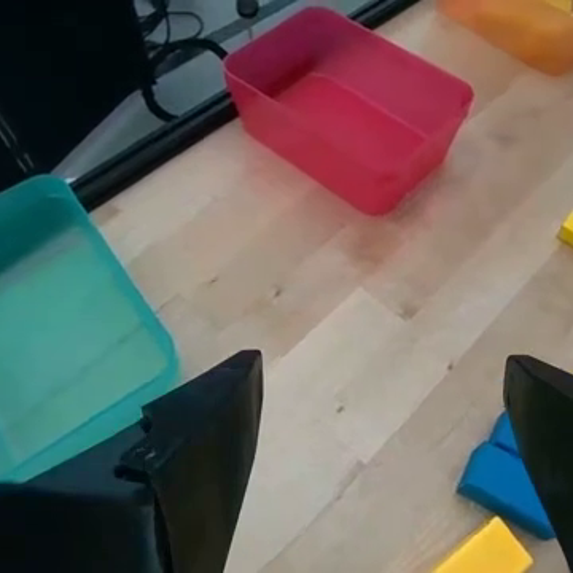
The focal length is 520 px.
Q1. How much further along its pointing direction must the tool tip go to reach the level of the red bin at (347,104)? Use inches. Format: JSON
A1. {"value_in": 17.1}

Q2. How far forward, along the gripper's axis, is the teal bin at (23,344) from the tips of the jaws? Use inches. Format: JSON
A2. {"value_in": 9.1}

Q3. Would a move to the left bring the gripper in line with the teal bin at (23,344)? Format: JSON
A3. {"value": true}

